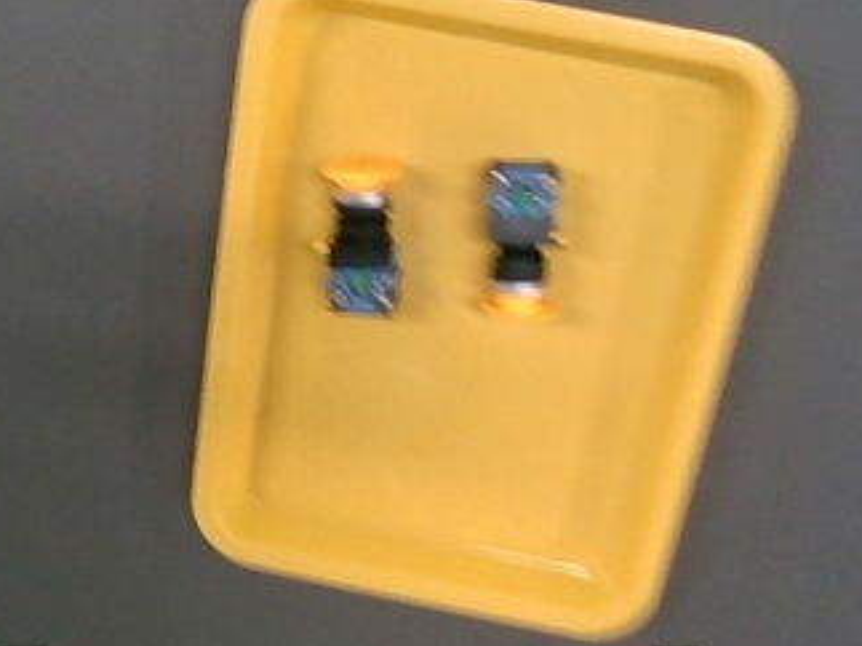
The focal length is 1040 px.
is the yellow tray thinner than 8 in across
Reply YES or NO.
=> NO
please estimate depth for the yellow tray
I need it in inches.
=> 23.3
